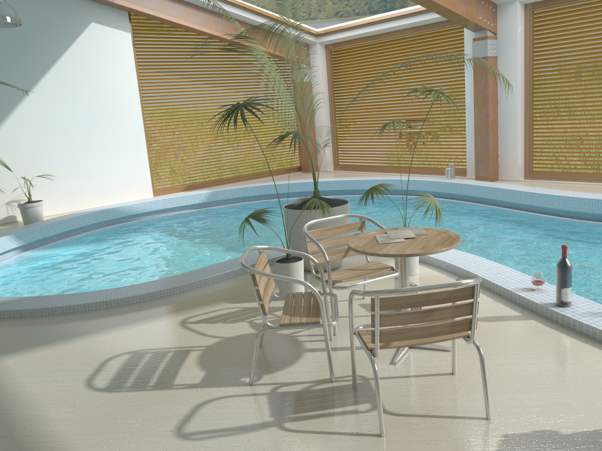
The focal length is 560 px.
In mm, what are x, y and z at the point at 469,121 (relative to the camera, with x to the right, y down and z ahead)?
(3161, -1957, 10418)

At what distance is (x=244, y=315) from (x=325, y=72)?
393 inches

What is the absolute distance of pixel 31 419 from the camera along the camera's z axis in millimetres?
3118

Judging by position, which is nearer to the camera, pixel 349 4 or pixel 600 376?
pixel 600 376

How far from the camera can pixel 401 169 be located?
1219 cm

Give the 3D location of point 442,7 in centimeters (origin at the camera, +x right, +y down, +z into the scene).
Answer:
(222, -342, 869)

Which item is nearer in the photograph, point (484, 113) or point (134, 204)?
point (484, 113)

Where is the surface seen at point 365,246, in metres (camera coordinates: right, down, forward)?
(0.40, 0.13, 3.41)

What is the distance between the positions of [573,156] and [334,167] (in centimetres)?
577

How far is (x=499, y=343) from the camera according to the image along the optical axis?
356 centimetres

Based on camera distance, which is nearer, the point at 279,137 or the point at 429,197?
the point at 279,137

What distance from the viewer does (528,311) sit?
4.03 metres

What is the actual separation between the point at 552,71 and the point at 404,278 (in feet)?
25.2

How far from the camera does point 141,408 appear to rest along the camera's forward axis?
10.3ft

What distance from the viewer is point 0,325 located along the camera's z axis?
4696 millimetres

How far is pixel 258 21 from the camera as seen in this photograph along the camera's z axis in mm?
12010

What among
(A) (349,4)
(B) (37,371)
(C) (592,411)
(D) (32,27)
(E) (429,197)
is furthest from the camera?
(A) (349,4)

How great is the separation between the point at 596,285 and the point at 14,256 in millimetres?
7773

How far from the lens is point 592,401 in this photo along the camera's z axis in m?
2.81

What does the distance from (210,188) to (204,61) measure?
2860 mm

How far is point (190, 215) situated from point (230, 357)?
727 cm

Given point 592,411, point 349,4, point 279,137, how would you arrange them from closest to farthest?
point 592,411 < point 279,137 < point 349,4

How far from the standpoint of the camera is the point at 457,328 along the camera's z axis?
2745 mm
